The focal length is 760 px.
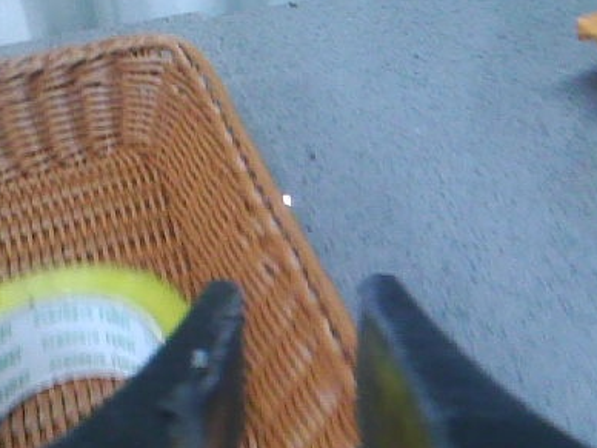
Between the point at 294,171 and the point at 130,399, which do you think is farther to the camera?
the point at 294,171

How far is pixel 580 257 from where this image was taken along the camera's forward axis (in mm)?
390

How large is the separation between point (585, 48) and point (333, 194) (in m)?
0.240

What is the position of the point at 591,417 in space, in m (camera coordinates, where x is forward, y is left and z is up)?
(0.327, -0.122, -0.080)

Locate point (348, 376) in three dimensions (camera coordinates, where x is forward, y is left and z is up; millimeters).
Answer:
(265, -17, -51)

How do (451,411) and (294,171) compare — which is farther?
(294,171)

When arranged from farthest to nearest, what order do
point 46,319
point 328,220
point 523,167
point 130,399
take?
point 523,167, point 328,220, point 46,319, point 130,399

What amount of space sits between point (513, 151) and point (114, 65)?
23.6 cm

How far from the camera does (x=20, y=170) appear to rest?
1.352ft

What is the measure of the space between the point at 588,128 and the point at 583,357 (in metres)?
0.174

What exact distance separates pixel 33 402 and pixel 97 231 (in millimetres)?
98

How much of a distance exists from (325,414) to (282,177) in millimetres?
183

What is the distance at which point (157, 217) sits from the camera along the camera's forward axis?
0.389 meters

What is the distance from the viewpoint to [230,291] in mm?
111

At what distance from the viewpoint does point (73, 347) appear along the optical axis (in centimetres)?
30.4

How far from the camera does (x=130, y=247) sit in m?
0.375

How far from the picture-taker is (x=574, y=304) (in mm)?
369

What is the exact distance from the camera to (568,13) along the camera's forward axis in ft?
1.859

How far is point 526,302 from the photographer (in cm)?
37.0

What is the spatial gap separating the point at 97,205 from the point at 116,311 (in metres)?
0.116

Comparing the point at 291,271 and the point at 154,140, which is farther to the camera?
the point at 154,140

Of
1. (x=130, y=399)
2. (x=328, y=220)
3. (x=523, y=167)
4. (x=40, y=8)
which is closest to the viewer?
(x=130, y=399)

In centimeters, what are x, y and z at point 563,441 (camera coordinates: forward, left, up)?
(7.1, -2.4, -1.9)
